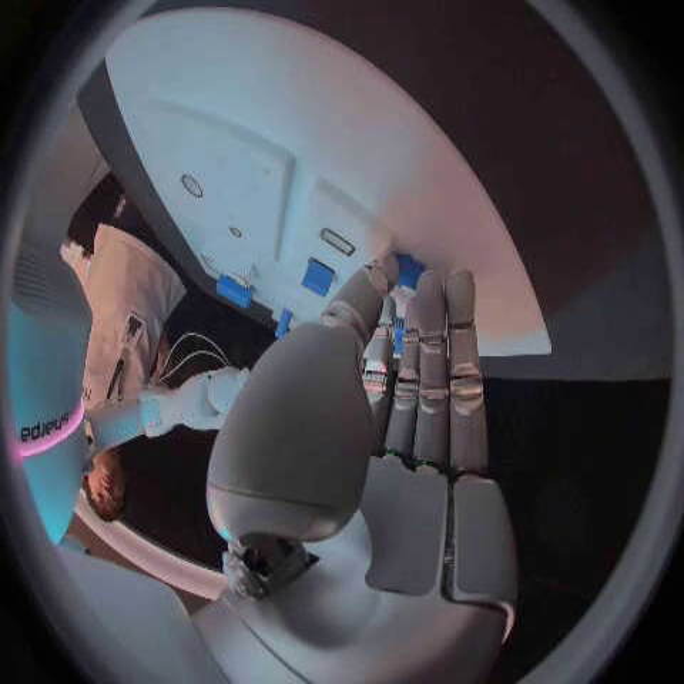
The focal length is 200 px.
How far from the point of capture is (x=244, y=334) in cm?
70.7

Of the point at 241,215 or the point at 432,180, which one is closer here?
the point at 432,180

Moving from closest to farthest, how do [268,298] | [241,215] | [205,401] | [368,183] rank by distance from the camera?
[368,183] < [241,215] < [268,298] < [205,401]

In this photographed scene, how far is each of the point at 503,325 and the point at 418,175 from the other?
0.434 feet

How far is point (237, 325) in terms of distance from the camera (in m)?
0.681

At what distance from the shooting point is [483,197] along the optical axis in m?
0.069

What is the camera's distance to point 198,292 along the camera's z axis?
0.610m

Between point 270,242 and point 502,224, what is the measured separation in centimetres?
16.9

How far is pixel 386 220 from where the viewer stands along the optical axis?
0.103 m

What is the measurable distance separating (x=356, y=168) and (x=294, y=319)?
0.900 ft

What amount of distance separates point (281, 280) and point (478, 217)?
210mm

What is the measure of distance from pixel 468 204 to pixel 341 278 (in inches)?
4.26

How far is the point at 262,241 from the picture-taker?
15.4 cm

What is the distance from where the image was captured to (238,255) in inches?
7.57

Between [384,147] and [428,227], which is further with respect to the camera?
[428,227]

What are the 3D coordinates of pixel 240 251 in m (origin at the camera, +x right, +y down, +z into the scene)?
(-0.112, -0.079, 0.184)

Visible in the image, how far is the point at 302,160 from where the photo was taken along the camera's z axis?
0.085 m

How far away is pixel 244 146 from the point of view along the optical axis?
0.077m

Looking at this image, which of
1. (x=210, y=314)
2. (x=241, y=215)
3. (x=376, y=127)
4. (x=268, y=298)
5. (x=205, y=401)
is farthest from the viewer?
(x=210, y=314)

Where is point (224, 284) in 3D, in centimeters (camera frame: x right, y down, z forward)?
(-19.4, -7.6, 27.6)

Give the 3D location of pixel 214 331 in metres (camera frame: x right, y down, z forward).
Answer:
(-0.494, -0.035, 0.646)

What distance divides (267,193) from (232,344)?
0.718m

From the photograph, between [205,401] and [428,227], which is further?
[205,401]
